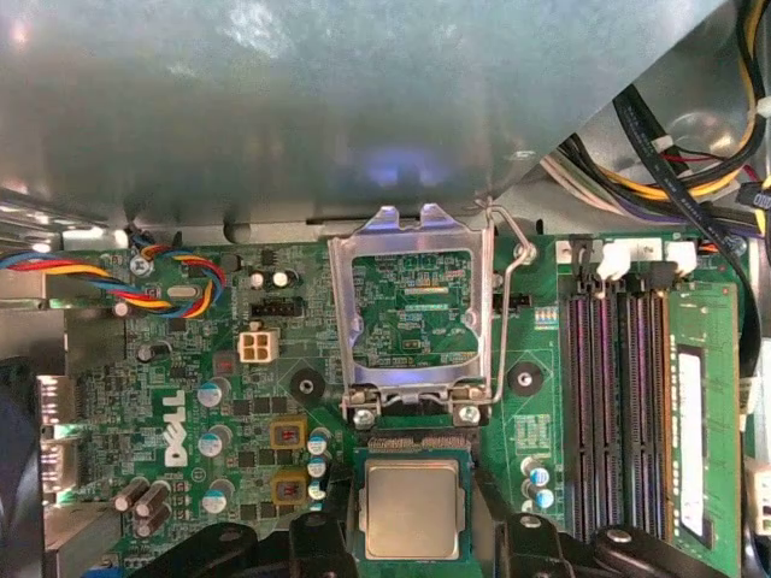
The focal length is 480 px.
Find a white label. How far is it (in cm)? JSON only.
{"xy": [689, 364], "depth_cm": 14.3}
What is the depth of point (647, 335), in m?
0.158
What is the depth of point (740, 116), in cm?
17.7
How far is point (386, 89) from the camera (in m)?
0.064
